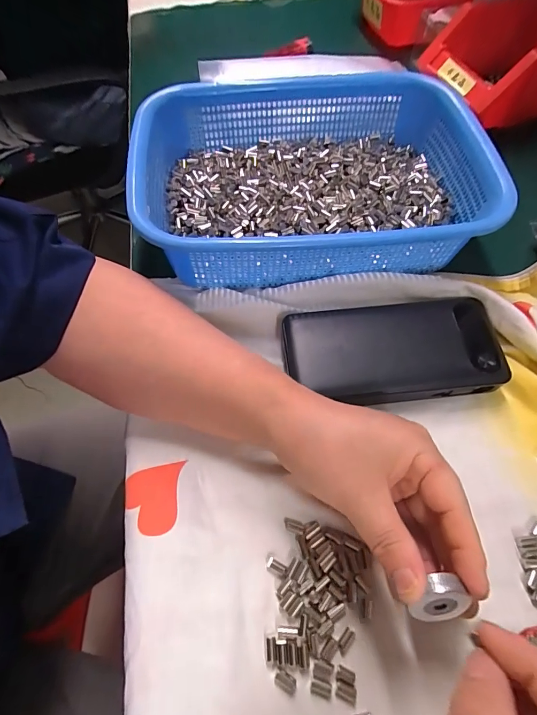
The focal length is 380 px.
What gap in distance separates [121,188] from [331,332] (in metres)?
1.213

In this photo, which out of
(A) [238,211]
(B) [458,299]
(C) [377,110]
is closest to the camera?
(B) [458,299]

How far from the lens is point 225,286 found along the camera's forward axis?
12.39 inches

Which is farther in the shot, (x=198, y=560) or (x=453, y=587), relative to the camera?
(x=198, y=560)

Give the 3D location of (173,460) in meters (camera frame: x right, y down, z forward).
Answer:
(-0.064, 0.069, 0.255)

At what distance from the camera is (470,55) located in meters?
0.438

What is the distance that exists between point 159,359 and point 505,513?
0.792 feet

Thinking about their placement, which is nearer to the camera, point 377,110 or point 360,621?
point 360,621

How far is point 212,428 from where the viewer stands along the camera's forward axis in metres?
0.243

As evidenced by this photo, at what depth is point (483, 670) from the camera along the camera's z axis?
0.494 feet

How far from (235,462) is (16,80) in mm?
1064

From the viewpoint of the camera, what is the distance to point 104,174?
37.96 inches

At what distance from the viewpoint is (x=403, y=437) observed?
19.9cm

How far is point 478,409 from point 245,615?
20.9 centimetres

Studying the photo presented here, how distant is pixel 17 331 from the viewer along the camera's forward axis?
0.722 ft

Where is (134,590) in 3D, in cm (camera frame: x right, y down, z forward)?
(-7.9, 13.7, 22.6)

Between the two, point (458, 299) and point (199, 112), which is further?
point (199, 112)

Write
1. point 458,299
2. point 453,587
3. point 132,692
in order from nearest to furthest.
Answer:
point 453,587, point 132,692, point 458,299

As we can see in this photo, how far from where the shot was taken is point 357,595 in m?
0.223

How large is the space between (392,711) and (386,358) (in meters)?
0.198

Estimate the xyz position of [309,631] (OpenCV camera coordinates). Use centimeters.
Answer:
(2.3, 15.4, 21.5)

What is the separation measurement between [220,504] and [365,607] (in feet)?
0.337

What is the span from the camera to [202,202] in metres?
0.342
